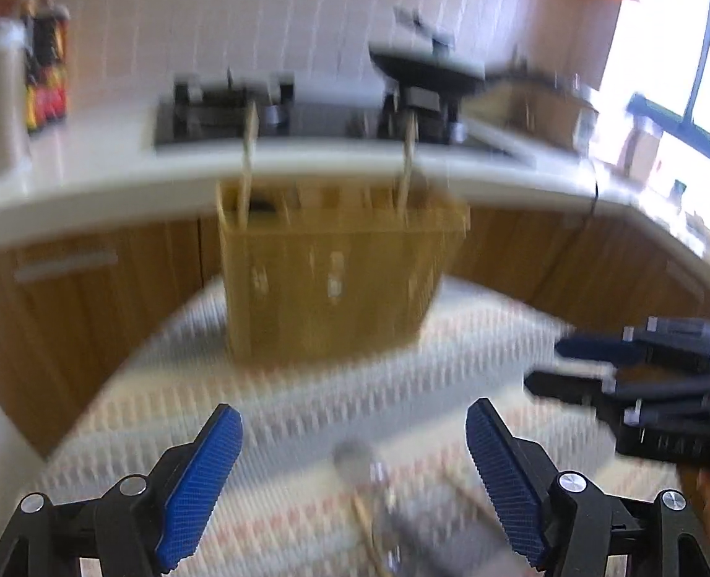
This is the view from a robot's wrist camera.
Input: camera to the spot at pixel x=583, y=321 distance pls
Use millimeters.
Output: I'd say 1043 mm.
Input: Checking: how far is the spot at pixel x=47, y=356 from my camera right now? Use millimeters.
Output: It's roughly 397 mm from the lens.
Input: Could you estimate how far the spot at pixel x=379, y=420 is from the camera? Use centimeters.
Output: Around 30.0 cm.
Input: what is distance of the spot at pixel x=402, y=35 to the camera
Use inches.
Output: Roughly 35.7 in.
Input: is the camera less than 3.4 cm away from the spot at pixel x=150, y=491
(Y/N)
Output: N
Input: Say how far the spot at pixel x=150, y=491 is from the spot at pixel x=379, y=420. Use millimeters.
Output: It's about 252 mm.
